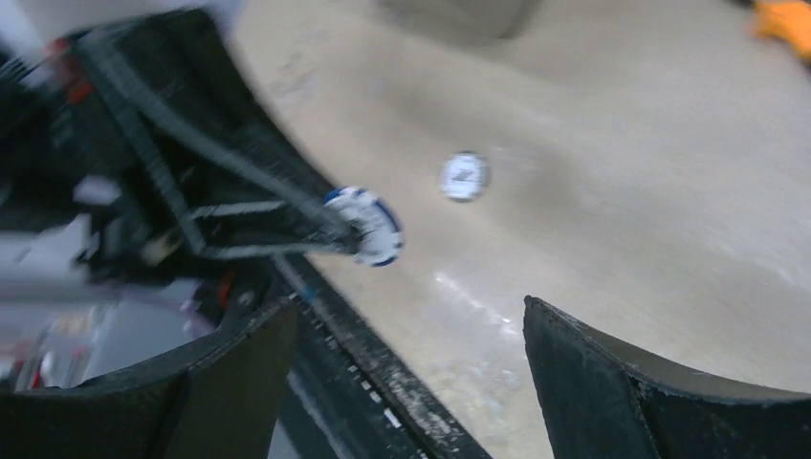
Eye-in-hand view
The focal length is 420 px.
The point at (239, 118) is eighteen centimetres above the tabletop.
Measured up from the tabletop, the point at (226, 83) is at eighteen centimetres.
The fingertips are fifteen centimetres off the tabletop.
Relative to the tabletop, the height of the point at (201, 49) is nineteen centimetres.
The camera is twenty-seven centimetres above the tabletop.
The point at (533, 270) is zero centimetres above the tabletop.
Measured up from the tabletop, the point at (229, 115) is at eighteen centimetres.
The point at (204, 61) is nineteen centimetres above the tabletop.
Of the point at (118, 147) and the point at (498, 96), the point at (118, 147) is higher.
